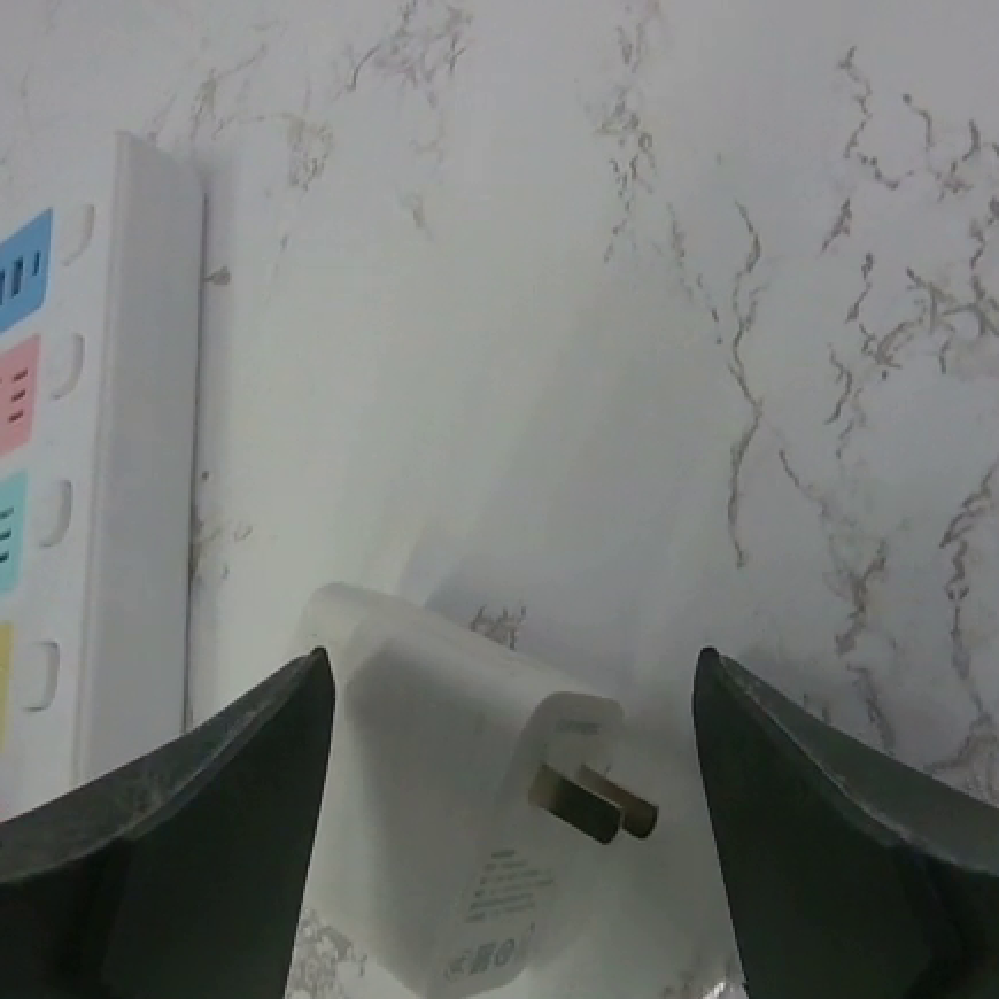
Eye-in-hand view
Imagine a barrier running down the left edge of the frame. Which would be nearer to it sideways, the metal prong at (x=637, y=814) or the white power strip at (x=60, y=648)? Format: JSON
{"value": "the white power strip"}

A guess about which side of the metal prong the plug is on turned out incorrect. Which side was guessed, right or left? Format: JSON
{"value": "right"}

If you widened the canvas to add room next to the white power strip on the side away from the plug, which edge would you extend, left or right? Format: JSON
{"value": "left"}

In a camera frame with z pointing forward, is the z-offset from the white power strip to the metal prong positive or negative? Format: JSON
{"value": "negative"}

